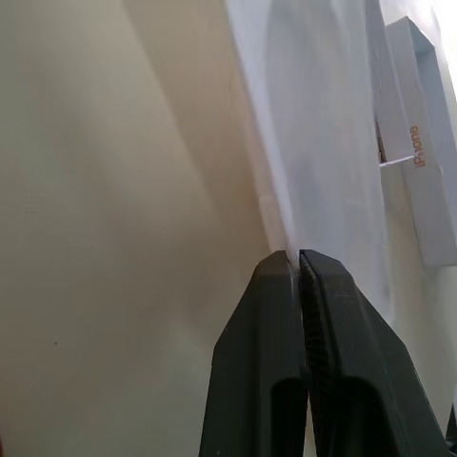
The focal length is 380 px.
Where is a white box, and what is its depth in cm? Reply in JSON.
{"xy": [433, 176], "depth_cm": 31.6}
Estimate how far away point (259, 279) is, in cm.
7.5
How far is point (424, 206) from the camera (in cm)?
32.5
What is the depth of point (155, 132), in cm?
11.7
